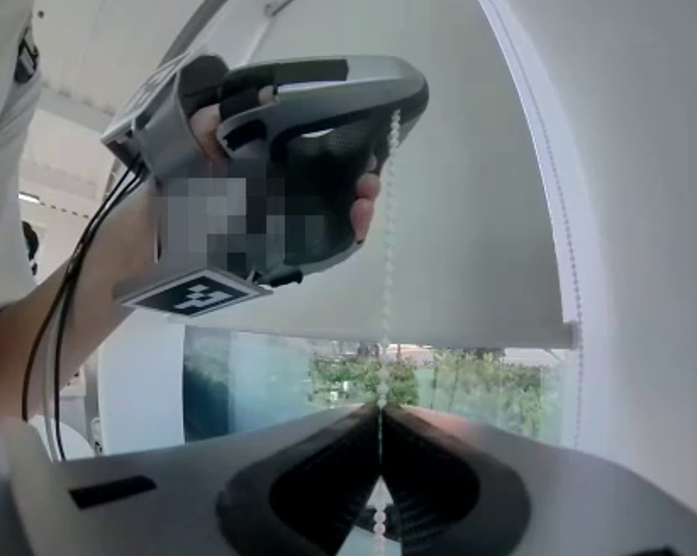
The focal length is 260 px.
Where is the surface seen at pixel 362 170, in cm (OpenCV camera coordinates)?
(0.6, -6.0, 13.6)

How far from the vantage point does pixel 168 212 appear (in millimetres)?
110

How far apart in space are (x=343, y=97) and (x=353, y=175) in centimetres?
4.1

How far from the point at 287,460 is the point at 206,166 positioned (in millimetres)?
127

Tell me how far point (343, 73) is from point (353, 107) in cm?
1.8

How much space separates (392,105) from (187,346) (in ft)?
3.980

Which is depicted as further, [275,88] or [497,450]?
[275,88]

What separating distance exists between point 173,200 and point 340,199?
0.277 feet

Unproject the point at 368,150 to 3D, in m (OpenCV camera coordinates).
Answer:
(0.010, -0.072, 0.134)

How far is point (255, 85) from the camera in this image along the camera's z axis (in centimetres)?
10.7

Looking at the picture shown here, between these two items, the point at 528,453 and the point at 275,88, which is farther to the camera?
the point at 275,88

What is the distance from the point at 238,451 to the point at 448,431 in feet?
0.222

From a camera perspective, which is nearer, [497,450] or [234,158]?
[497,450]

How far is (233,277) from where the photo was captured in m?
0.125

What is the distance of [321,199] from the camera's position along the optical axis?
0.464 ft

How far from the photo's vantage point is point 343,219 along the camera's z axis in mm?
141

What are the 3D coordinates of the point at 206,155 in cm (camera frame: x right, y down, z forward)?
(-7.1, -5.9, 11.3)

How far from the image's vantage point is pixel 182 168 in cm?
11.0

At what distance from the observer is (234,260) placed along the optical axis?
124 millimetres

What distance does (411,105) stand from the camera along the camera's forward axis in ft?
0.398

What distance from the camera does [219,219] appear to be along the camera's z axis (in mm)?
118
